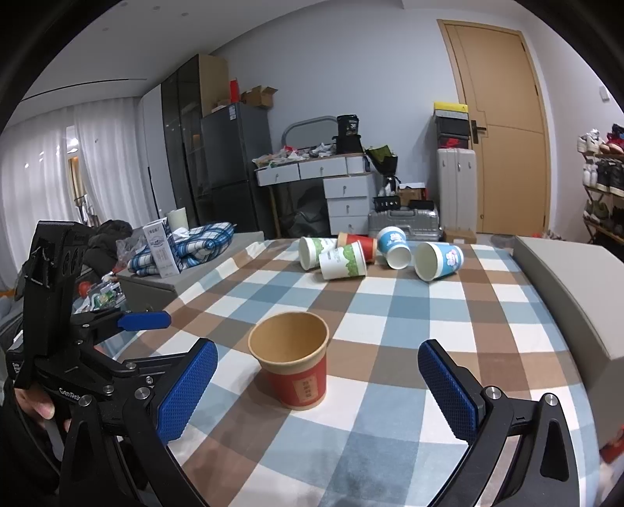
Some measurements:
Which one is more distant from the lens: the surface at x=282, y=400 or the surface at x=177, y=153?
It's the surface at x=177, y=153.
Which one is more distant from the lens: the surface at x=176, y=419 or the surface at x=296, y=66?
It's the surface at x=296, y=66.
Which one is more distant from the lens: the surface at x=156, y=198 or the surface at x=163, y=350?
It's the surface at x=156, y=198.
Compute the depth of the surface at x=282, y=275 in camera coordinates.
Looks like 52.0 cm.
